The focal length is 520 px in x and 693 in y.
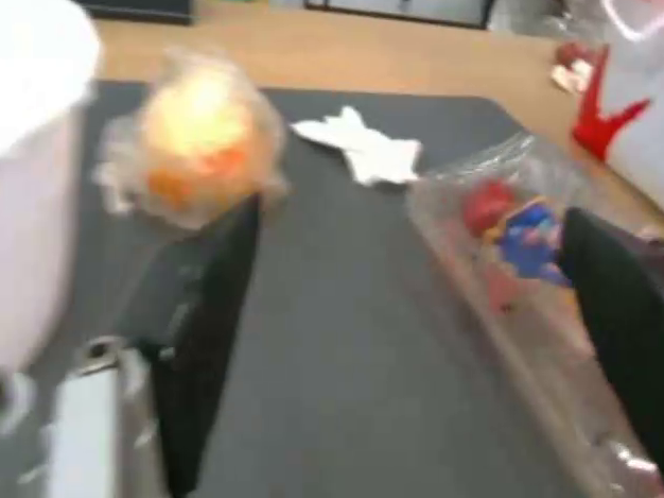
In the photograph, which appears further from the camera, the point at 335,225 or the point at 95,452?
the point at 335,225

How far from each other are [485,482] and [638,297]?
0.128 metres

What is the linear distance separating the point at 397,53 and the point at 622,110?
0.276m

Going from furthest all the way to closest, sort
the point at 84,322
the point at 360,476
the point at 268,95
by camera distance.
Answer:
the point at 268,95 → the point at 84,322 → the point at 360,476

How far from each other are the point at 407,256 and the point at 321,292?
0.211ft

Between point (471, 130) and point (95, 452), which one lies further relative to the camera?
point (471, 130)

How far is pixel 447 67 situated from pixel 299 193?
348 mm

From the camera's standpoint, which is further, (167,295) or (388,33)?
(388,33)

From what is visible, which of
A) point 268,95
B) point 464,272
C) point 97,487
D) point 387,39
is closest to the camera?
point 97,487

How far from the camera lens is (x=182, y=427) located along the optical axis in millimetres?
96

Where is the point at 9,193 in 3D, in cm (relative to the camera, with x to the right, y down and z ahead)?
(-10.7, -1.4, 17.8)

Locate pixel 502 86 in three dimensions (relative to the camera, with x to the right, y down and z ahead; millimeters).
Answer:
(213, -151, 620)

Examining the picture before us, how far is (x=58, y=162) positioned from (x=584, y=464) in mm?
236

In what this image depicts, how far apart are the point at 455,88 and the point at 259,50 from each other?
221mm

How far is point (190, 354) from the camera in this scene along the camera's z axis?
98mm

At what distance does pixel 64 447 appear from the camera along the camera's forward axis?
0.251 ft

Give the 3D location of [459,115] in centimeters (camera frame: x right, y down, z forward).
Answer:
(13.1, -10.2, 51.2)

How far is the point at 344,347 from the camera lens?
0.259 metres

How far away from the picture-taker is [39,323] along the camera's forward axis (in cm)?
22.4

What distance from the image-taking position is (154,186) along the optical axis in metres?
0.289

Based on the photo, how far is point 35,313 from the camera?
0.719 feet

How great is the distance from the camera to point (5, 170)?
0.565 ft

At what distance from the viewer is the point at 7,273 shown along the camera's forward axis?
0.193 metres
